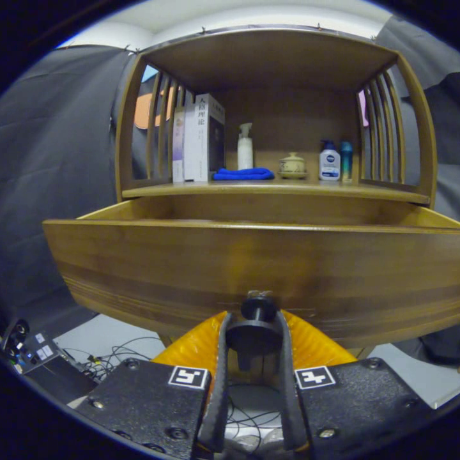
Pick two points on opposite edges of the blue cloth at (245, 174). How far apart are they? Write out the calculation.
Actual size ≈ 14.3 cm
Edges: (214, 174), (273, 174)
Apparent size = 273 − 214 = 59 px
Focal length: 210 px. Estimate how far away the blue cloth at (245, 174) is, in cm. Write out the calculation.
Depth = focal length × actual size ÷ apparent size = 210 × 14.3 ÷ 59 = 50.9 cm
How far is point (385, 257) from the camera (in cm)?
12.3
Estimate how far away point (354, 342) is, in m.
0.151
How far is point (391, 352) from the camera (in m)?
0.623
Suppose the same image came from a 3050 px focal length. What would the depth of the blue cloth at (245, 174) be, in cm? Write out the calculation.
Depth = focal length × actual size ÷ apparent size = 3050 × 14.3 ÷ 59 = 739.2 cm
